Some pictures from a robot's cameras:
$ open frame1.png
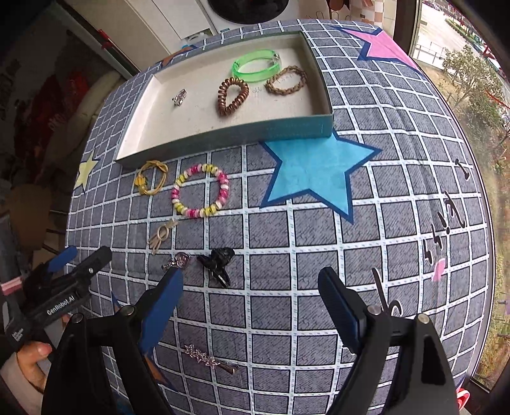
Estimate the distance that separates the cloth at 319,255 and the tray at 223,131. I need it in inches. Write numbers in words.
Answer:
six inches
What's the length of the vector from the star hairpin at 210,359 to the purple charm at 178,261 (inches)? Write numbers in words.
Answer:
four inches
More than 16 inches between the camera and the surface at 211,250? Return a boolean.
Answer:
false
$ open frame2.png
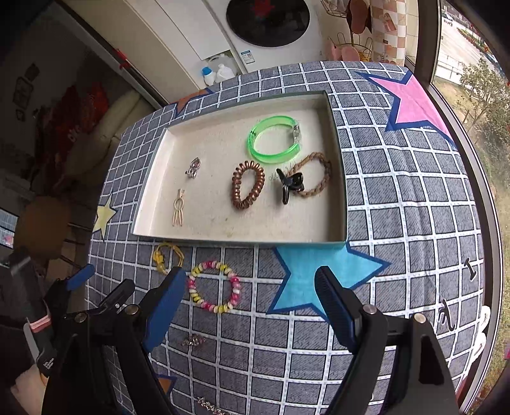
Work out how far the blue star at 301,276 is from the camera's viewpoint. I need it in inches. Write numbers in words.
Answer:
eight inches
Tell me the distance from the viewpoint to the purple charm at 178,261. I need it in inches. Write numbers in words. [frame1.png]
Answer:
eight inches
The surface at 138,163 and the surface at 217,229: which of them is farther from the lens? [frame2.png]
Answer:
the surface at 138,163
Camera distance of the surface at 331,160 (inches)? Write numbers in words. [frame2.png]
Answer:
eight inches
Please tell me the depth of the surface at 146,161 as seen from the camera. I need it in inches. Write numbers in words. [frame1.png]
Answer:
nine inches
